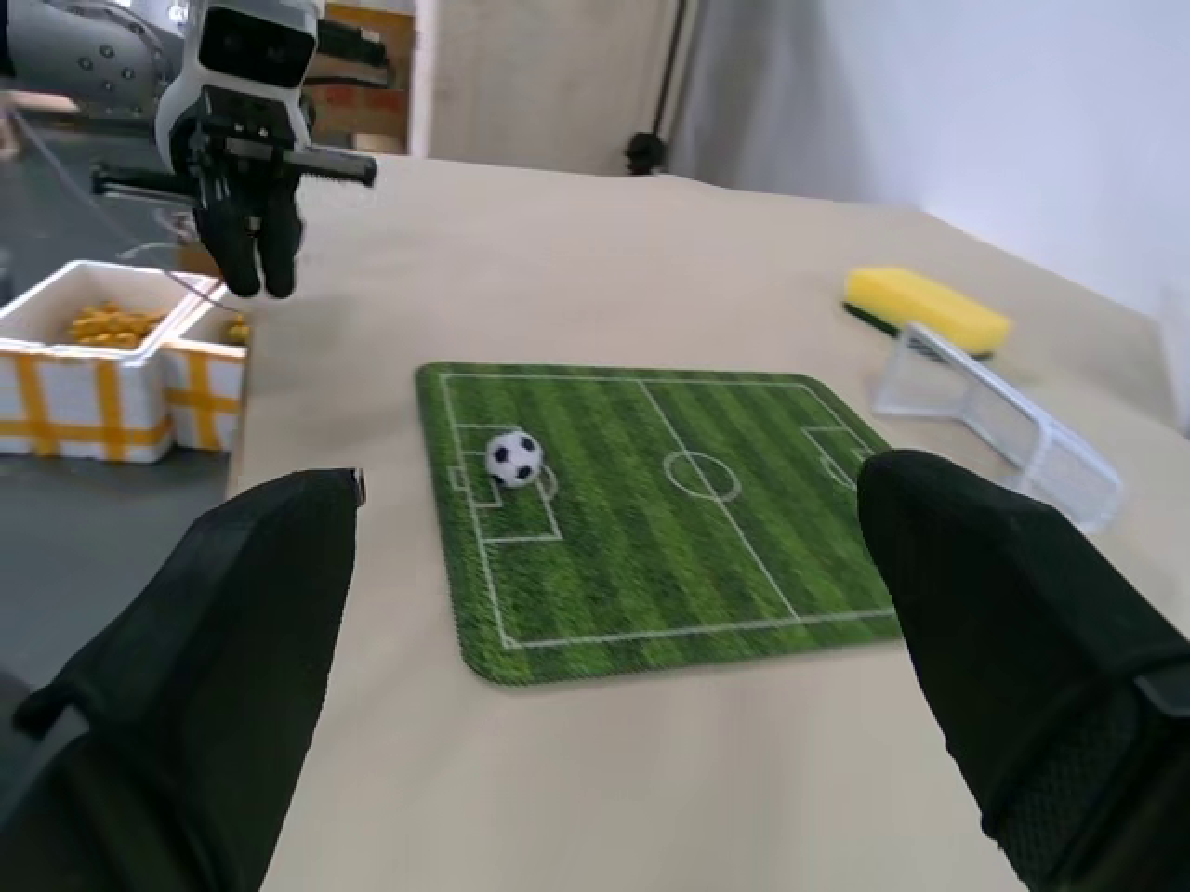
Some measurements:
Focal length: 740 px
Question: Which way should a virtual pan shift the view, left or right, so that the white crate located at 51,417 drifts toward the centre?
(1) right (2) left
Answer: (2)

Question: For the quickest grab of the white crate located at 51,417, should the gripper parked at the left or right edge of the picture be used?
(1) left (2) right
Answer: (1)

